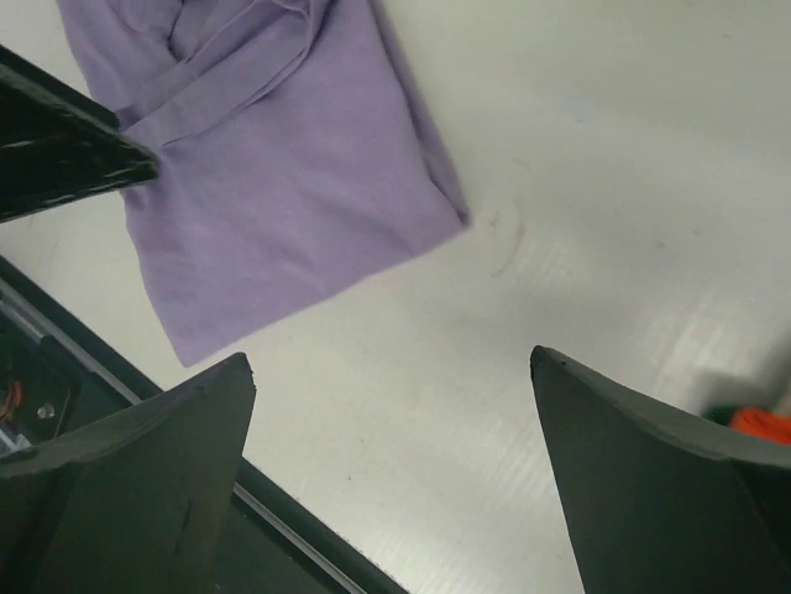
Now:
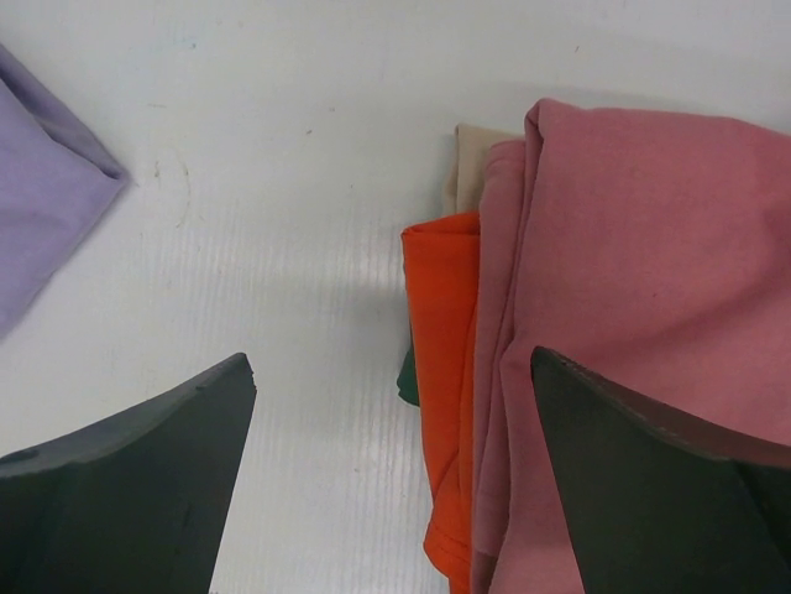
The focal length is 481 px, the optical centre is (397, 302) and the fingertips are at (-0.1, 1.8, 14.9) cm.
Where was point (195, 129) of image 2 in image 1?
[548, 198]
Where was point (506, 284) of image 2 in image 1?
out of view
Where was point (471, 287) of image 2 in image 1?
out of view
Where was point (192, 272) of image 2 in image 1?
[486, 318]
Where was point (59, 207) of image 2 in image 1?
[407, 229]
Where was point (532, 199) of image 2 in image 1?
out of view
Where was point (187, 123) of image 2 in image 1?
[542, 189]
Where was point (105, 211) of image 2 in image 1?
[439, 242]
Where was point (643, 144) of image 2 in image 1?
out of view
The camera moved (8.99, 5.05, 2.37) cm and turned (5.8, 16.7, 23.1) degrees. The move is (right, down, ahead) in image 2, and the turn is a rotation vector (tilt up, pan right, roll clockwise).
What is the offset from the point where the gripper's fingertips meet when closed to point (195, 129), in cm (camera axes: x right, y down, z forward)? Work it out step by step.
In image 1: (548, 198)
Lens distortion: small
Without the rotation = (548, 198) rotated by (-5.8, -16.7, -23.1) degrees = (365, 229)
Parallax in x = 365 − 195 = 170 px
Pixels from centre = 365 − 397 = -32 px
Depth = (focal length × move right − pixels from centre × move ahead) / parallax = (481 × 8.99 − (-32) × 2.37) / 170 = (4324.19 − (-75.84)) / 170 = 4400.03 / 170 = 25.9 cm
Right of the camera = (x − centre x) × depth / focal length = (195 − 397) × 25.9 / 481 = -10.9 cm
Down from the camera = (y − centre y) × depth / focal length = (129 − 302) × 25.9 / 481 = -9.3 cm
From the fingertips = (right, down, depth) − fingertips = (-10.9, -9.3, 25.9) − (-0.1, 1.8, 14.9) = (-10.8, -11.1, 11.0) cm
Is that point where the fingertips would close? no
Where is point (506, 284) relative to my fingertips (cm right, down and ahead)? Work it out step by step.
In image 1: out of view, so can't triangulate
Depth ≈ 17.9 cm
Right of the camera = (x − centre x) × depth / focal length = (506 − 397) × 17.9 / 481 = 4.1 cm
Down from the camera = (y − centre y) × depth / focal length = (284 − 302) × 17.9 / 481 = -0.7 cm
From the fingertips = (right, down, depth) − fingertips = (4.1, -0.7, 17.9) − (-0.1, 1.8, 14.9) = (4.2, -2.5, 3.0) cm
Is that point where the fingertips would close? no
